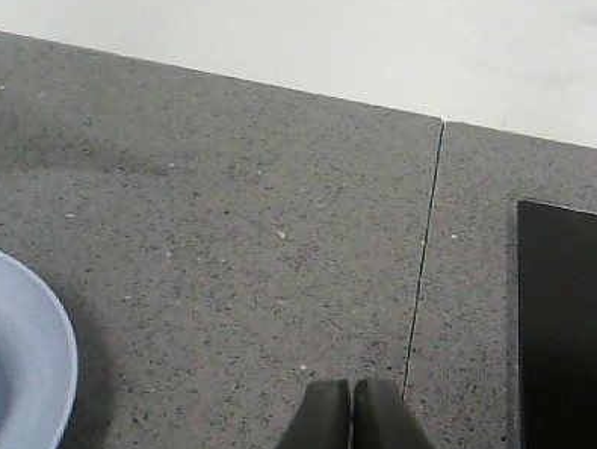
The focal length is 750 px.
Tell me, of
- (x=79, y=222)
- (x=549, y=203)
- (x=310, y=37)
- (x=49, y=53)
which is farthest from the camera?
(x=49, y=53)

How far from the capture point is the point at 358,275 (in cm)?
44.0

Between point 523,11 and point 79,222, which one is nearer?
point 79,222

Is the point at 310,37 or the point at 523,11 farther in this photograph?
the point at 310,37

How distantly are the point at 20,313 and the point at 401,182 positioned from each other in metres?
0.264

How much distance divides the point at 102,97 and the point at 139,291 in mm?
217

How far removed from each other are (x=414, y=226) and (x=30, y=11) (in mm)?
367

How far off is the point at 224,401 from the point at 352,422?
0.268 meters

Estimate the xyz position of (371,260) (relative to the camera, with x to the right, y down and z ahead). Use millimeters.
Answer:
(44, 22, 452)

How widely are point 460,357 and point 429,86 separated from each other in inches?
10.31

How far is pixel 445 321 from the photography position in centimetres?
41.4

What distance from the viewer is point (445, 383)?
1.238 feet

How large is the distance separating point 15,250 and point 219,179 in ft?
0.442

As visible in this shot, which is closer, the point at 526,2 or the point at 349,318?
the point at 349,318

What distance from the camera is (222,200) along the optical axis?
490 mm

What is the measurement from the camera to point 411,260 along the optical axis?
455mm

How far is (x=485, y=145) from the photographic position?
569mm

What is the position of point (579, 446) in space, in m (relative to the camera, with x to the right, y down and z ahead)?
(0.132, 0.105, 0.344)

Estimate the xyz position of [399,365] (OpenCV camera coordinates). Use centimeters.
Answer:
(5.2, 7.3, 38.6)

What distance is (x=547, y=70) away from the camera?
552 millimetres

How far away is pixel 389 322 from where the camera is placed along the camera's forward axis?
411mm

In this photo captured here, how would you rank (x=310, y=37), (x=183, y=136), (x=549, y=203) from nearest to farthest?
1. (x=549, y=203)
2. (x=183, y=136)
3. (x=310, y=37)

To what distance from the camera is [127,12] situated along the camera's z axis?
611mm
